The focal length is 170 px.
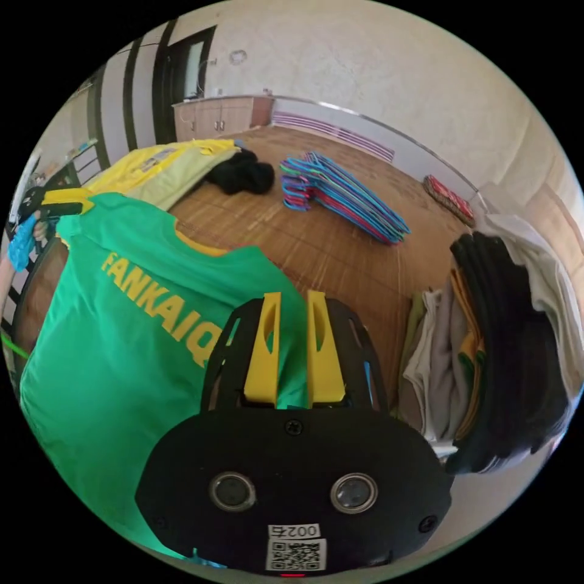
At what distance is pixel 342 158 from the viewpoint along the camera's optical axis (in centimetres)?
94.5

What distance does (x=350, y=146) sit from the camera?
1.348m

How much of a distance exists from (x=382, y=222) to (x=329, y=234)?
142 mm

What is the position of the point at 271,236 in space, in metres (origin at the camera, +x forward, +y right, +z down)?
(0.371, -0.053, -0.133)

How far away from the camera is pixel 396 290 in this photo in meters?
0.381

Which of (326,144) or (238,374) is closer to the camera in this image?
(238,374)

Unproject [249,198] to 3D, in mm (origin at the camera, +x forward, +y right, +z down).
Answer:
(437, -130, -281)

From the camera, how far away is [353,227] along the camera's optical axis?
0.470 m

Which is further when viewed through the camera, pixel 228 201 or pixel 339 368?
pixel 228 201

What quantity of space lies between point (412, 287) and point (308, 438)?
0.488 m

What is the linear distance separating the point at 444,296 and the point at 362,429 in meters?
0.351

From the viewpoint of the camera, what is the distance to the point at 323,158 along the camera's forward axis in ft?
1.770

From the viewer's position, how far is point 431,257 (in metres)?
0.520

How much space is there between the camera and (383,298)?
14.07 inches

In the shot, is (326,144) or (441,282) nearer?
(441,282)

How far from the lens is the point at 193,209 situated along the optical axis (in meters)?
0.375

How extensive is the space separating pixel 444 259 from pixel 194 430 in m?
0.883

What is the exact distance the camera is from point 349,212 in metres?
0.453

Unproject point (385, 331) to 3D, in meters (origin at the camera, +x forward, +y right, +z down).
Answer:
(0.315, 0.186, 0.074)

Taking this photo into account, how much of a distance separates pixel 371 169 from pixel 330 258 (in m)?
1.133

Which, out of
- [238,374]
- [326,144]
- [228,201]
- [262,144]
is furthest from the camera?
[326,144]

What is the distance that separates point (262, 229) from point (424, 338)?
42.0 centimetres

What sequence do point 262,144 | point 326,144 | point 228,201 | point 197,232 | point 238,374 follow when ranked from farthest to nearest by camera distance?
point 326,144
point 262,144
point 228,201
point 197,232
point 238,374
